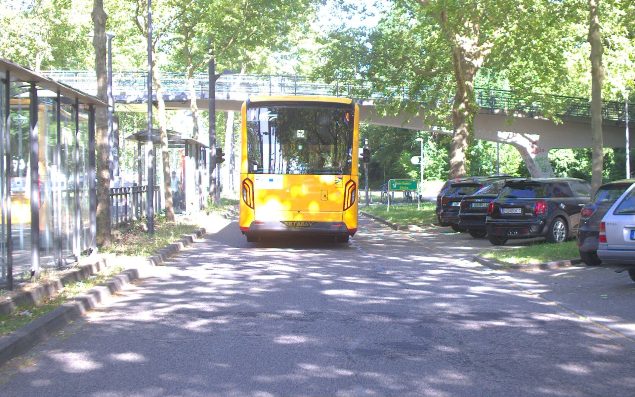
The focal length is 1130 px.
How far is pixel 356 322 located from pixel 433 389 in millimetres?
3814

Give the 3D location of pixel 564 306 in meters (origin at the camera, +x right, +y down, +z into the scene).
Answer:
(3.05, 1.36, 13.89)

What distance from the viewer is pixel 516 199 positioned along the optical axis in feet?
79.8

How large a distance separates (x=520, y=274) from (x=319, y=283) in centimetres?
361

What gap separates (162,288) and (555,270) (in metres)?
6.53

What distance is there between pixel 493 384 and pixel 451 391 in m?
0.48

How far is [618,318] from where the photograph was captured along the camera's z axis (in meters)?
12.4

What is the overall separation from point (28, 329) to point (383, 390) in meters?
3.73

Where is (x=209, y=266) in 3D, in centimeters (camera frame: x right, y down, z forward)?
(-183, 124, 1967)

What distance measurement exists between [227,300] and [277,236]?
1052 centimetres

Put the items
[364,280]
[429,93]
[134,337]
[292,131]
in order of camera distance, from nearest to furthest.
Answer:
[134,337] → [364,280] → [292,131] → [429,93]

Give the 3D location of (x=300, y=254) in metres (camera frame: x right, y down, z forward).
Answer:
(-0.30, 1.20, 22.80)

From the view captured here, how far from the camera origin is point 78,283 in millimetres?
14256

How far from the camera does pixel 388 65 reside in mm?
46856

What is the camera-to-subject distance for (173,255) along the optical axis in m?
20.5

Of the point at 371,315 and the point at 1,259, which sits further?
the point at 371,315

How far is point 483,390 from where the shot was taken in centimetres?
838

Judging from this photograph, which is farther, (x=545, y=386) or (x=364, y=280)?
(x=364, y=280)

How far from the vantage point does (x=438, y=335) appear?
11.2 metres

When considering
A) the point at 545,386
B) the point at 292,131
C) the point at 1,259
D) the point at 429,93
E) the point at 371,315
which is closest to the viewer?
the point at 545,386

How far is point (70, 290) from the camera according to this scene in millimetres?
13721

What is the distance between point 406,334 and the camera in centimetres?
1125
